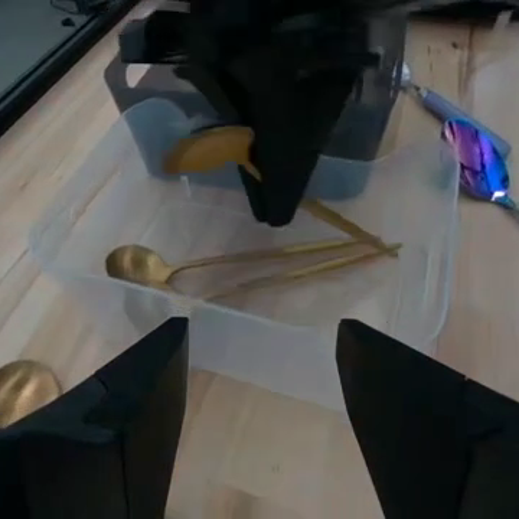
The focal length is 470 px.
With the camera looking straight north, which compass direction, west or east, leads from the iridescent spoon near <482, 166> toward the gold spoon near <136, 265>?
west
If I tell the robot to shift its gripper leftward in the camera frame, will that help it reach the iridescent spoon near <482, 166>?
no
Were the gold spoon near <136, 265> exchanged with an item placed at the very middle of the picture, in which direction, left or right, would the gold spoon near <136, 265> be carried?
right
